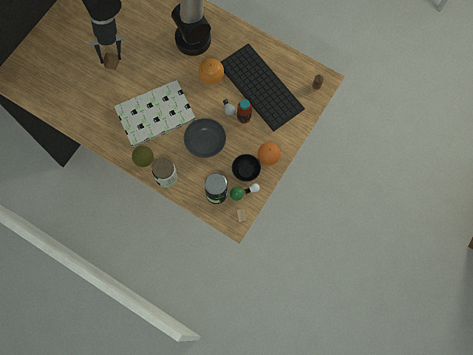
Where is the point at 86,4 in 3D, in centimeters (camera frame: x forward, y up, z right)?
(142.9, 46.7, -40.7)

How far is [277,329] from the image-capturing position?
2366mm

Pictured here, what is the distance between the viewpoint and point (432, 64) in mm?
2765

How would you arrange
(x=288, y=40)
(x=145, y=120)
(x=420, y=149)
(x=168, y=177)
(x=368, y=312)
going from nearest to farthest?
1. (x=168, y=177)
2. (x=145, y=120)
3. (x=368, y=312)
4. (x=420, y=149)
5. (x=288, y=40)

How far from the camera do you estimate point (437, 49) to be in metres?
2.79

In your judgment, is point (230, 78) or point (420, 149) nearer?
point (230, 78)

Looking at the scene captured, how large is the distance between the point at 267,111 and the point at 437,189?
4.111 ft

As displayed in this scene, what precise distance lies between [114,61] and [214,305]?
4.052ft

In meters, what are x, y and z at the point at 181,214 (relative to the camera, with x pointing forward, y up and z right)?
(2.514, -0.174, -0.262)

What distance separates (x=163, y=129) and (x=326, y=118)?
1.21m

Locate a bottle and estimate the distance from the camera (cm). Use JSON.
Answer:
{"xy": [244, 111], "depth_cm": 163.7}

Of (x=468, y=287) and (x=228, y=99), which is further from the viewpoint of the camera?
(x=468, y=287)

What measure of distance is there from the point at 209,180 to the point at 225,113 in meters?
0.28

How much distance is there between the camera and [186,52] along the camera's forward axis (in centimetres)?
176.3

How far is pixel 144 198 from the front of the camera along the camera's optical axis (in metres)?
2.53

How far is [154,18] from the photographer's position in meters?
1.82

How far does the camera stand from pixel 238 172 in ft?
5.45

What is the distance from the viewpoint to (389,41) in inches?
110.35
